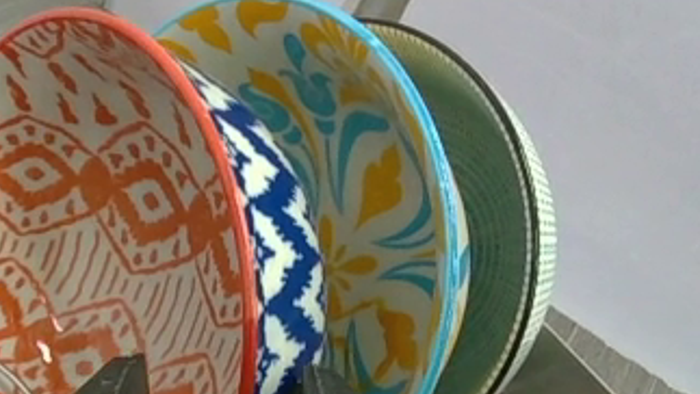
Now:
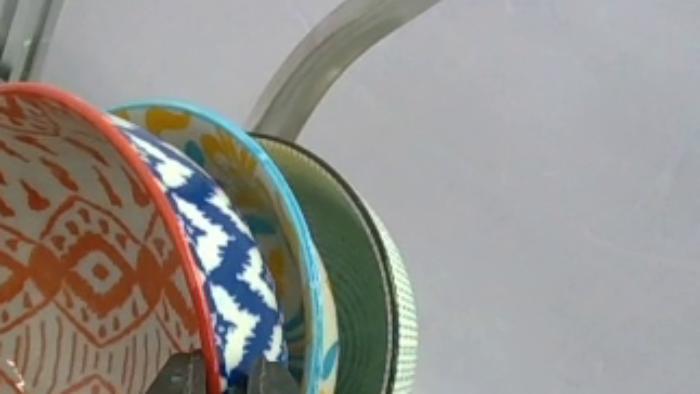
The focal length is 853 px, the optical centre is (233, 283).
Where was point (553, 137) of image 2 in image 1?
out of view
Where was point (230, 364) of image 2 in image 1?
moved
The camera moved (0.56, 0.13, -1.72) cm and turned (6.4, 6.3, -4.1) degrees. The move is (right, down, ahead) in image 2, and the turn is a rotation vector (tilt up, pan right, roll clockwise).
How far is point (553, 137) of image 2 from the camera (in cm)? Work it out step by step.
Same point in image 1: out of view, so can't triangulate
Estimated depth ≈ 39.8 cm
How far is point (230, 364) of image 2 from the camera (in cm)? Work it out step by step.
Same point in image 1: it moved, so can't triangulate
Estimated depth ≈ 13.7 cm
